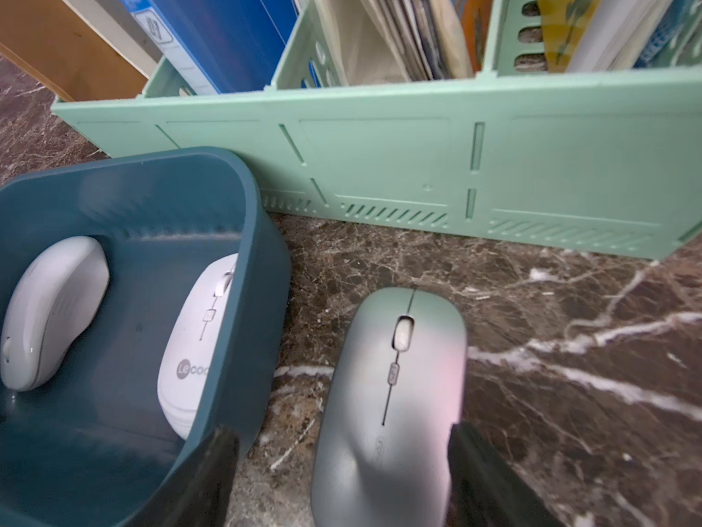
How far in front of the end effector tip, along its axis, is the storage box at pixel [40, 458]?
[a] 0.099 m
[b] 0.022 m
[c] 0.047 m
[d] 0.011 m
[c]
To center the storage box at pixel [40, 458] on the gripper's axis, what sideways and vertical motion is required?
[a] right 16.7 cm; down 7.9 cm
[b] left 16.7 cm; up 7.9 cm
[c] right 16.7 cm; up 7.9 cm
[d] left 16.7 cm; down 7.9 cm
[d]
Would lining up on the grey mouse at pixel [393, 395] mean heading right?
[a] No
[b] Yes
[b]
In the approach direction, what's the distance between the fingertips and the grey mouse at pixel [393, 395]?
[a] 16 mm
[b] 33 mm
[b]
